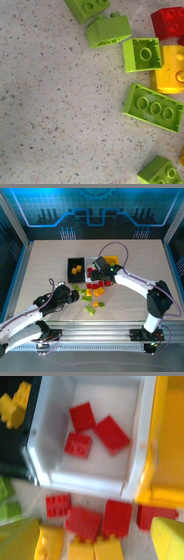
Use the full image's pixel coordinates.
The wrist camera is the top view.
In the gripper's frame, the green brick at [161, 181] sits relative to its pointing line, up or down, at 4.4 in down.
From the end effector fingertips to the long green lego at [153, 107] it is 5.5 in.
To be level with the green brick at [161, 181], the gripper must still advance 2.3 in.
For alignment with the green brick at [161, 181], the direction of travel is right.
